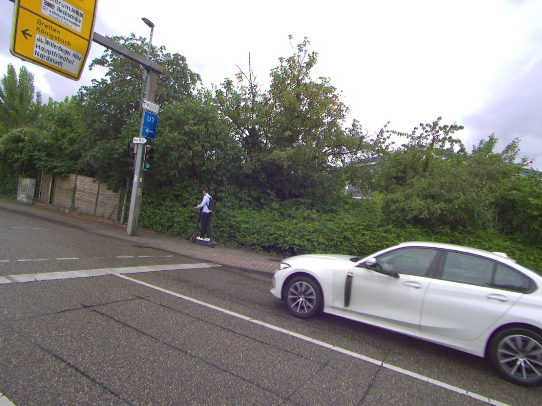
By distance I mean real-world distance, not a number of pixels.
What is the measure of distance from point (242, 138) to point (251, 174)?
3.00 m

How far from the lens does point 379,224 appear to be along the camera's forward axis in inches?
452

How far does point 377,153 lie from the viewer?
1562cm

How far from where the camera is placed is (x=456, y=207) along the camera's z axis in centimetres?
1130

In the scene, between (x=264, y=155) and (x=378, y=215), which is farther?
(x=264, y=155)

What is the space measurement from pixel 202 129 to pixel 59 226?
6.81 metres

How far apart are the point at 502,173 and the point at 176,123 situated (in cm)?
1319

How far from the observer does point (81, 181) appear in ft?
57.3

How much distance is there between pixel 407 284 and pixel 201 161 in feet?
30.5

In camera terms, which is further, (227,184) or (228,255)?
(227,184)

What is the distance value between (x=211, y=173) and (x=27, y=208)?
35.9 ft

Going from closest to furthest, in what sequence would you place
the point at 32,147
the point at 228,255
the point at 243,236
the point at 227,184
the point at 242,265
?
the point at 242,265, the point at 228,255, the point at 243,236, the point at 227,184, the point at 32,147

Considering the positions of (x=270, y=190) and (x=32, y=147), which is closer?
(x=270, y=190)

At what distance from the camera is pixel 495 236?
11688mm

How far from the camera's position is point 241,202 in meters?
13.7

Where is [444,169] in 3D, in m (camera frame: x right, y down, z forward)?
(7.07, -1.32, 13.51)

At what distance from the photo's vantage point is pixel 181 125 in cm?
1196

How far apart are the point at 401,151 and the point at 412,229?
5470mm

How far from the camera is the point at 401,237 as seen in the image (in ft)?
38.1

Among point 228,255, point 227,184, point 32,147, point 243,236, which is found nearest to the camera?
point 228,255

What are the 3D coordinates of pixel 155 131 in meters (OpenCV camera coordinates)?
(-4.38, -2.62, 12.94)

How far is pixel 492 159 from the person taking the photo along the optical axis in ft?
47.3

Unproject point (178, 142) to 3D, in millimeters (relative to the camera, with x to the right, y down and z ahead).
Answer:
(-3185, -1994, 11679)
